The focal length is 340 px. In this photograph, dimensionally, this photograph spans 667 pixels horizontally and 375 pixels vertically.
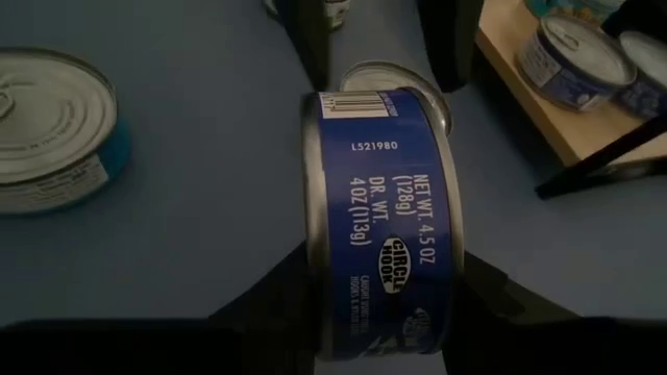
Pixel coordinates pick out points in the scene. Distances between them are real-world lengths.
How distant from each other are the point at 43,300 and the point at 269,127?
0.494 ft

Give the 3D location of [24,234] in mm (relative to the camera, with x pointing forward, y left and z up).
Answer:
(159, 147, -21)

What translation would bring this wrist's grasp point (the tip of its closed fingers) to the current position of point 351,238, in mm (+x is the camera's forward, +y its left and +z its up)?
(-38, 7, 8)

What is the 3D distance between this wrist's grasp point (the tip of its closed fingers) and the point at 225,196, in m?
0.12

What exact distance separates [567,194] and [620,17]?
194 millimetres

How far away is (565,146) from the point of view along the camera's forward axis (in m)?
0.25

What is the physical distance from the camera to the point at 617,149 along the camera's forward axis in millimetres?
221

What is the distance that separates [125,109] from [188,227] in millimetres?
91

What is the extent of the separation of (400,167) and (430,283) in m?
0.03

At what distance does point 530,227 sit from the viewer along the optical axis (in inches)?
10.01

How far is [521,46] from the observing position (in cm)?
28.7

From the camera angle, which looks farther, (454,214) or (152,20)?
(152,20)

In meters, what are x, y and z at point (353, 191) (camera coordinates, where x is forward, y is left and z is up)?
(0.073, -0.004, 0.000)

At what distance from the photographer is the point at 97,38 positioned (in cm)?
23.2

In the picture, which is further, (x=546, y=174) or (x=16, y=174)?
(x=546, y=174)

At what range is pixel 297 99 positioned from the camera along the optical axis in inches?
10.03

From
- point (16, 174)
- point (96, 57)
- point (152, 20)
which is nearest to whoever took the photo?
point (16, 174)

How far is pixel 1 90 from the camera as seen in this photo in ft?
0.53

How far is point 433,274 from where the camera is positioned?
7.3 cm

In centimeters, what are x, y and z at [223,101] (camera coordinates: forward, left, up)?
(23.4, 7.8, 6.1)

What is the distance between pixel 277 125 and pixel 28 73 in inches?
5.27

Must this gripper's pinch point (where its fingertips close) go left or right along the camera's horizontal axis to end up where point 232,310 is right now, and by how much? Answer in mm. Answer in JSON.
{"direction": "left", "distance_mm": 29}

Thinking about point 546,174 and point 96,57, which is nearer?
point 96,57

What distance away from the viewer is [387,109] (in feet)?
0.28

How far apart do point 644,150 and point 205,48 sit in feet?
1.18

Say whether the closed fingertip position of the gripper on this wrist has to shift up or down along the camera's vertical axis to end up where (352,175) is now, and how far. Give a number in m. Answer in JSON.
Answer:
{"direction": "up", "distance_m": 0.022}

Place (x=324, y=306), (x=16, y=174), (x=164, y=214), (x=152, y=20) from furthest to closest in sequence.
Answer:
(x=152, y=20) → (x=164, y=214) → (x=16, y=174) → (x=324, y=306)
